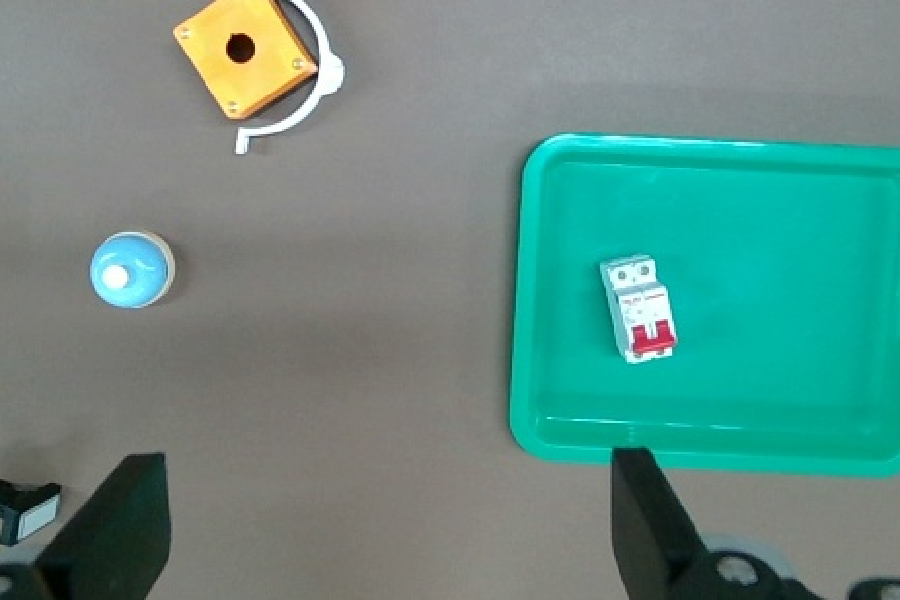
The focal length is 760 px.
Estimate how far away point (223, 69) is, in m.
0.549
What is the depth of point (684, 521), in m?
0.120
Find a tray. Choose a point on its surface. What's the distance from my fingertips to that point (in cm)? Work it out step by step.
Where the fingertips would meet: pixel (389, 464), depth ≈ 16.4 cm
Tray: pixel (799, 254), depth ≈ 60.9 cm
Ahead = object depth - fingertip depth = 60.9 - 16.4 = 44.5 cm
Right of the fingertips ≈ 30.3 cm
Down from the fingertips ≈ -0.8 cm
Distance = √(ahead² + right² + down²) = √(44.5² + 30.3² + (-0.8)²) = 53.8 cm
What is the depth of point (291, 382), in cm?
63.3
